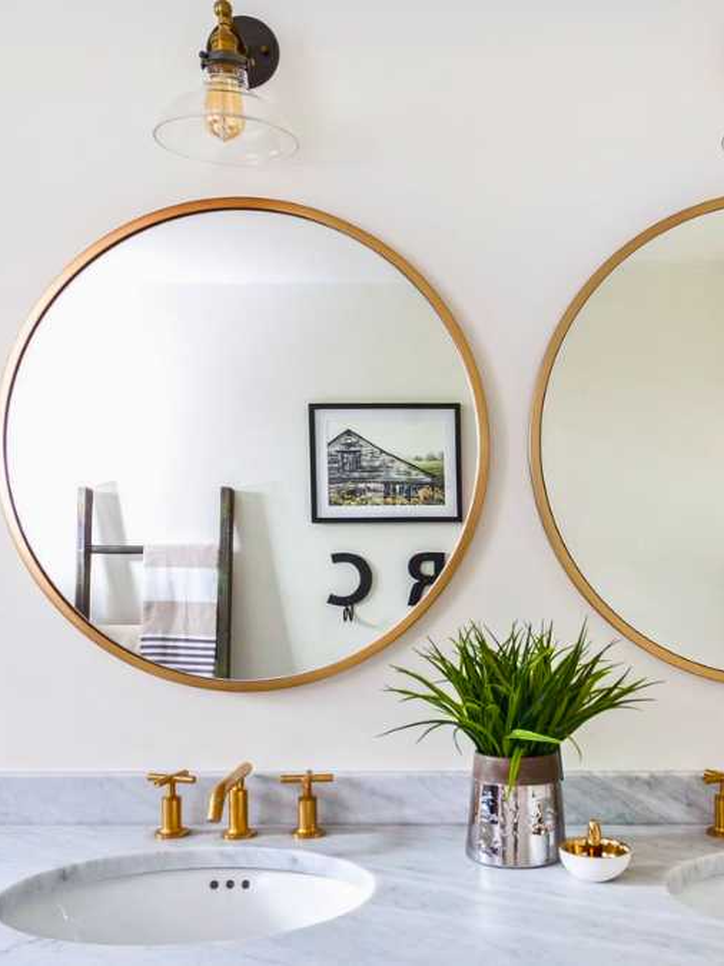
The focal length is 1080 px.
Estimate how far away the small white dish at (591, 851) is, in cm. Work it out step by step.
Endpoints: (567, 838), (619, 877)
True size ≈ 8.5 cm
Apparent size = √((619 - 567)² + (877 - 838)²) = 65 px
Distance = focal length × true size / apparent size = 1080 × 8.5 / 65 = 141.2 cm
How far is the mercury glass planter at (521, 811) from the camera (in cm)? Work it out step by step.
Endpoints: (523, 757), (522, 869)
True size ≈ 15.1 cm
Apparent size = √((523 - 522)² + (869 - 757)²) = 112 px
Distance = focal length × true size / apparent size = 1080 × 15.1 / 112 = 145.6 cm
